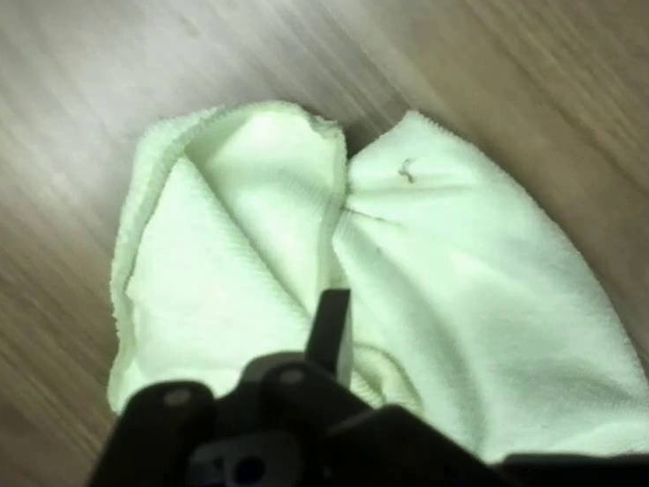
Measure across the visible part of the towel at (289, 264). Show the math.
True size ≈ 20.3 cm
Endpoints: (116, 241), (612, 308)
Apparent size = sqrt((612 - 116)^2 + (308 - 241)^2) = 501 px
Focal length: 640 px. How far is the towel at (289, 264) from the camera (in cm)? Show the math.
Depth = focal length * true size / apparent size = 640 * 20.3 / 501 = 25.9 cm
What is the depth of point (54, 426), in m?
0.321
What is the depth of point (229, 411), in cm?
11.3
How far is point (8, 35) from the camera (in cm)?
28.3
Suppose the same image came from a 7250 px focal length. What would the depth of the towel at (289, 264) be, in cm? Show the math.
Depth = focal length * true size / apparent size = 7250 * 20.3 / 501 = 293.8 cm
